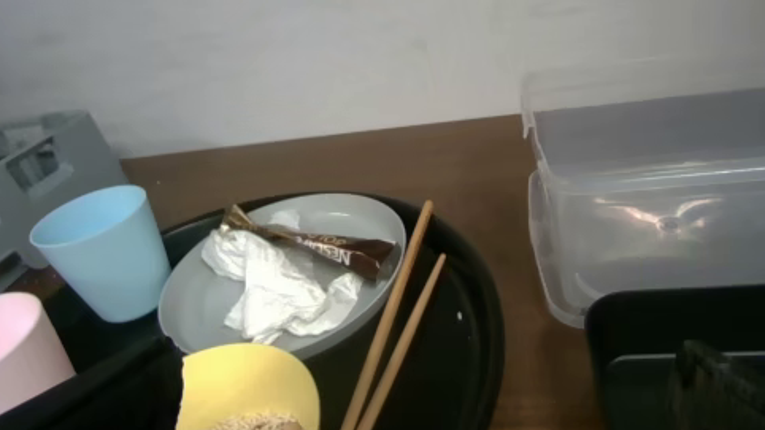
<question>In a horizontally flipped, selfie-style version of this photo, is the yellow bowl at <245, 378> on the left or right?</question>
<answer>right</answer>
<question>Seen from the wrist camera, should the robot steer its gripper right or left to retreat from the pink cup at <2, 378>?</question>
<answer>right</answer>
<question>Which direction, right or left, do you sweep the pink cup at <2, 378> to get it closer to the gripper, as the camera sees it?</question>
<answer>right</answer>
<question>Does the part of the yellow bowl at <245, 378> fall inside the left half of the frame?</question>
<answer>yes</answer>
